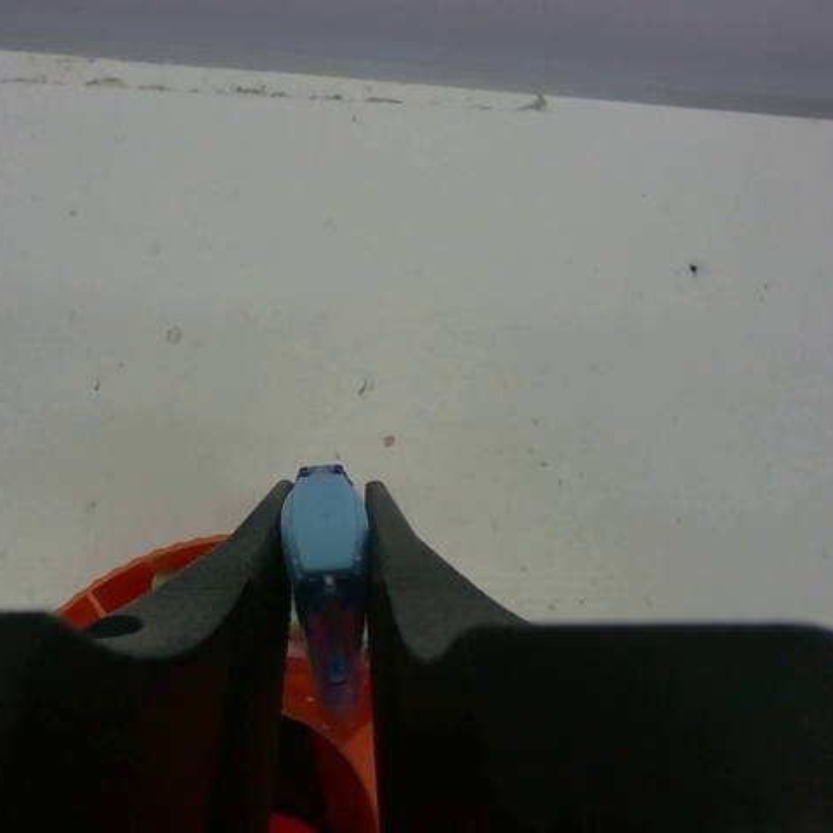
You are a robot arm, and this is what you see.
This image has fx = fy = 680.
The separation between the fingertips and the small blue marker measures 34 mm.
